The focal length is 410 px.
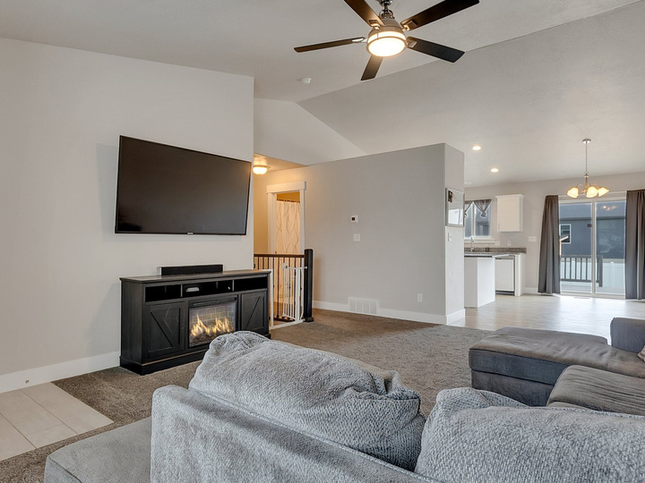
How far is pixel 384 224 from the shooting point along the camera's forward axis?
5.88 meters

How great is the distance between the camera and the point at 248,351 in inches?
39.2

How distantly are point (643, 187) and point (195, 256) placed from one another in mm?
8147

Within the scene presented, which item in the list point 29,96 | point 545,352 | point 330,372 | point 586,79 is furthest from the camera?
point 586,79

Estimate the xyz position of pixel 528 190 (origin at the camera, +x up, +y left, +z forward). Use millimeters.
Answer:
(1117, -4460, 8876)

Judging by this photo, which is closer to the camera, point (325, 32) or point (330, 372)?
point (330, 372)

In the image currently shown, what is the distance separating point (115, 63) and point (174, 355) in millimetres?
2592

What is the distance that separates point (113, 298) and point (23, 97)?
169 cm

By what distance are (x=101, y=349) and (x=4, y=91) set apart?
2105 millimetres

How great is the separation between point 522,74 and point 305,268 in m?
3.61

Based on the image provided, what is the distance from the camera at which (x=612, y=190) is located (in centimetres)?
797

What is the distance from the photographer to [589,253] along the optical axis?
8495mm

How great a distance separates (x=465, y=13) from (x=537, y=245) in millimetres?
6620

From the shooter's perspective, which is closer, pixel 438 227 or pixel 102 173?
pixel 102 173

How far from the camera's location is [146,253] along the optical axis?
3.80 meters

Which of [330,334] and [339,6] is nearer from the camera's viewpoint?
[339,6]

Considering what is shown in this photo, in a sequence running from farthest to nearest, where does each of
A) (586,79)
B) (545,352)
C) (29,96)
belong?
(586,79) > (29,96) > (545,352)

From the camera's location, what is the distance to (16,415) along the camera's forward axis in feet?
8.49

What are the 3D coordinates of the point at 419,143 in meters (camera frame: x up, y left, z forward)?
(1.74, -1.72, 7.27)

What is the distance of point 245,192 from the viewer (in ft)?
14.9

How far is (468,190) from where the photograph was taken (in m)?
9.71

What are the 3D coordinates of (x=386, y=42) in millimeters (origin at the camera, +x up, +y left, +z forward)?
(1355, -436, 2788)

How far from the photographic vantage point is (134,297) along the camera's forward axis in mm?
3428
